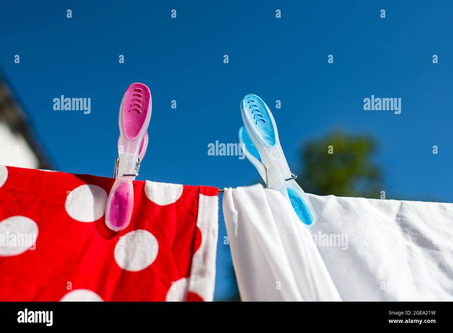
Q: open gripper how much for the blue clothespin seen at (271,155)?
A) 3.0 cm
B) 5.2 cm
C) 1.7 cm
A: C) 1.7 cm
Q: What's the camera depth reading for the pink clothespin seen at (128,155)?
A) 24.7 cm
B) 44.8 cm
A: A) 24.7 cm
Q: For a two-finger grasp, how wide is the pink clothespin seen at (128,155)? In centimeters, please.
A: 1.2 cm
